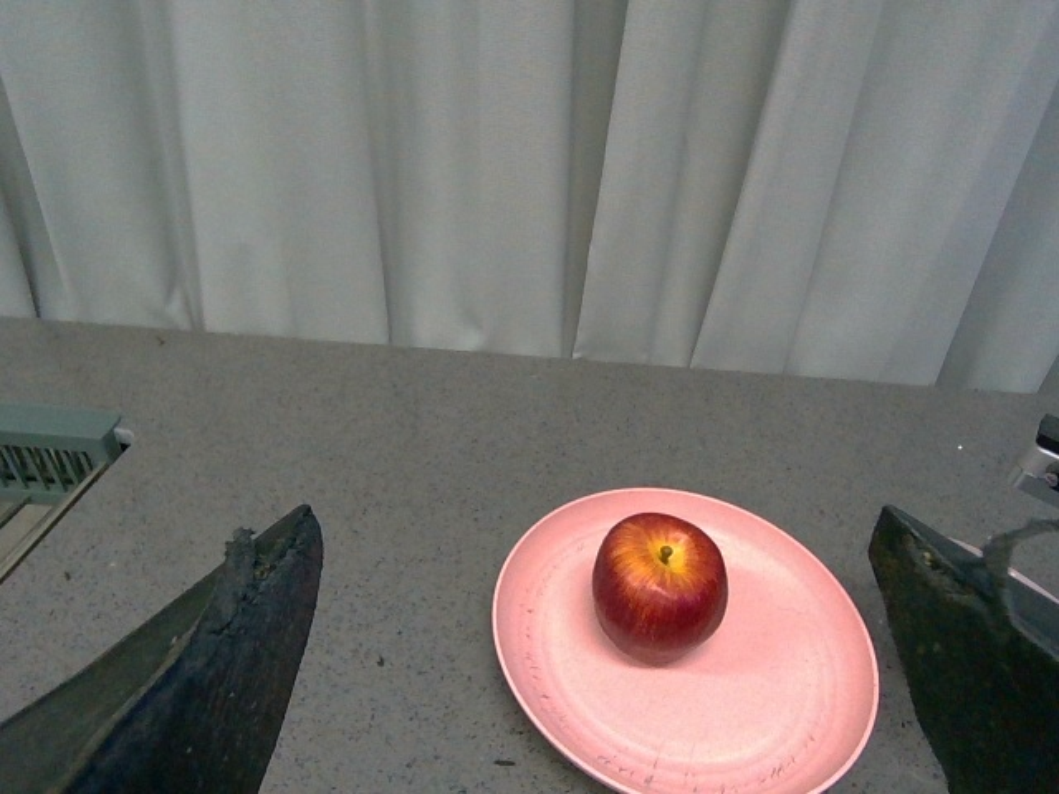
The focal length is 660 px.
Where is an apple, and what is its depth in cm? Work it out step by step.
Location: (659, 574)
Edge pixels: (660, 513), (660, 664)
Size in pixels = 664 - 513 = 151 px
Actual size: about 8.5 cm
Depth = focal length * actual size / size in pixels = 660 * 8.5 / 151 = 37.2 cm
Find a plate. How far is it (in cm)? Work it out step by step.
Location: (766, 710)
Edge pixels: (495, 640), (869, 640)
Size in pixels = 869 - 495 = 374 px
Actual size: about 22.3 cm
Depth = focal length * actual size / size in pixels = 660 * 22.3 / 374 = 39.4 cm
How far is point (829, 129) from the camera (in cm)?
56.8
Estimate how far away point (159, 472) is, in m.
0.53
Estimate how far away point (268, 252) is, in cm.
67.7
